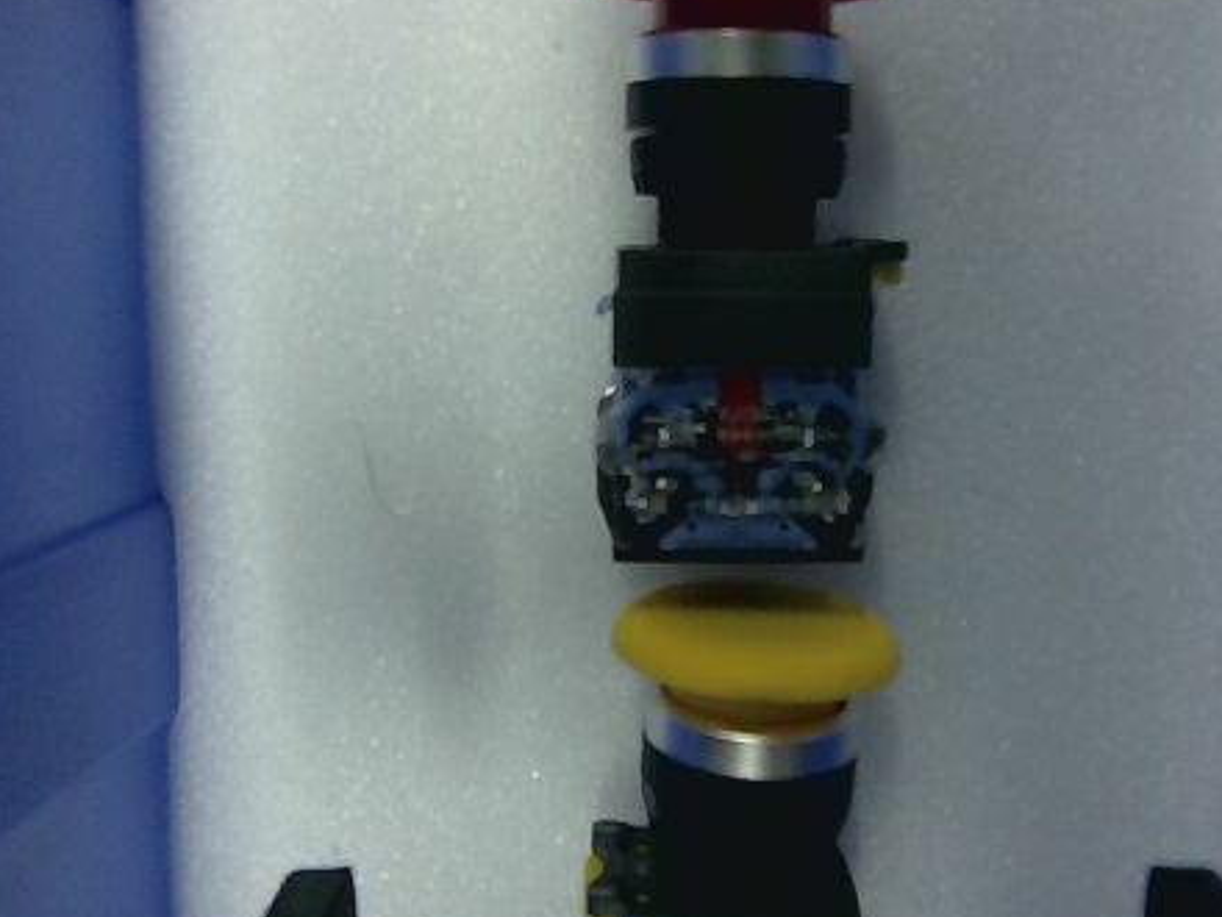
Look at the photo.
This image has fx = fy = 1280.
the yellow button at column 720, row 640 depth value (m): 0.172
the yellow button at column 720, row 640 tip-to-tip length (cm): 3.9
